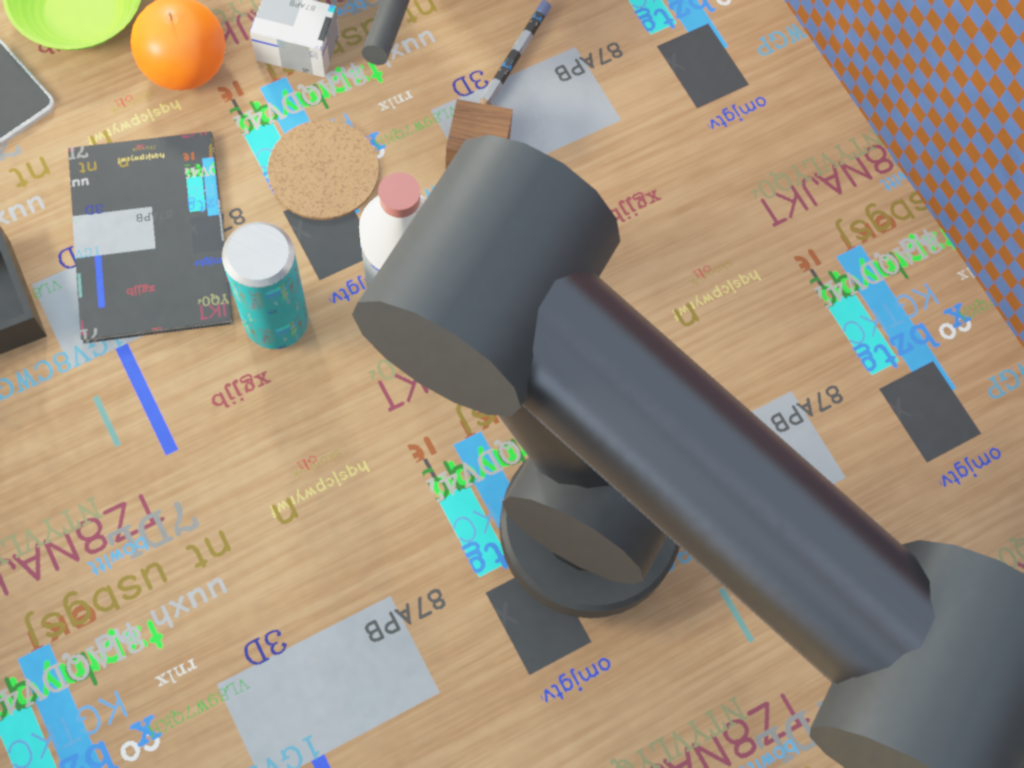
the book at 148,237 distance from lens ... 1.2 m
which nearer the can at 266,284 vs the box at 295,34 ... the can
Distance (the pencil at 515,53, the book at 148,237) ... 0.4 m
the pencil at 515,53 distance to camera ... 1.3 m
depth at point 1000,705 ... 0.7 m
